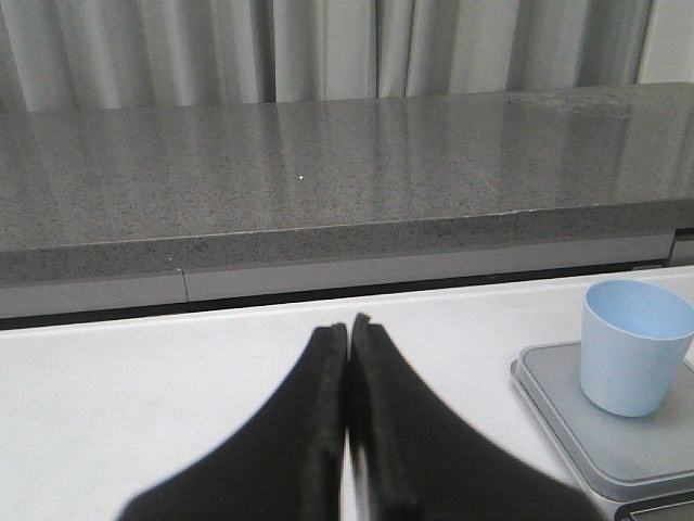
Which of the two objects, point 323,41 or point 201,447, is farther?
point 323,41

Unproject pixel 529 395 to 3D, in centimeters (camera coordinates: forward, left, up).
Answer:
(44.2, -15.0, -13.1)

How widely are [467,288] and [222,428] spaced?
1.056ft

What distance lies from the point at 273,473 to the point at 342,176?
0.64 metres

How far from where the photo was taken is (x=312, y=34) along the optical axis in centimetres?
107.4

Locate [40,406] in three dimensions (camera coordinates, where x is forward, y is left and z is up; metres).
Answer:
(0.466, 0.267, -0.148)

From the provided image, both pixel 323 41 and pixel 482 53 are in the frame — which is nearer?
pixel 323 41

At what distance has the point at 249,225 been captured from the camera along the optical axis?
56.9 cm

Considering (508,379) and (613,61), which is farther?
(613,61)

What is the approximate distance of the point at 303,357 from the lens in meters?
0.10

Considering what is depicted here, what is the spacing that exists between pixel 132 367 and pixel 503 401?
0.34 metres

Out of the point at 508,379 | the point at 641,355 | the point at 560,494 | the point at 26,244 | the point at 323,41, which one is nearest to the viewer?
the point at 560,494

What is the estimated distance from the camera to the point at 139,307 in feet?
1.91

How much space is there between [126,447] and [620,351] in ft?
1.24

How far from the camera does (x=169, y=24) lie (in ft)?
3.27

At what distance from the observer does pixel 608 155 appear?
0.76 m

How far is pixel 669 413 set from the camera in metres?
0.40

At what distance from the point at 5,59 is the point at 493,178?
912 millimetres

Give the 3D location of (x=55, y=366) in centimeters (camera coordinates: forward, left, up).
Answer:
(51.2, 27.9, -12.4)

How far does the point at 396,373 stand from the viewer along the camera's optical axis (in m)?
0.09

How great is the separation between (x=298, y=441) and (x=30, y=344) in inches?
22.38

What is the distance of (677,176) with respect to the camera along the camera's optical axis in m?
0.69

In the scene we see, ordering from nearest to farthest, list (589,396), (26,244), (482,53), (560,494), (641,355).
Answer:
(560,494)
(641,355)
(589,396)
(26,244)
(482,53)
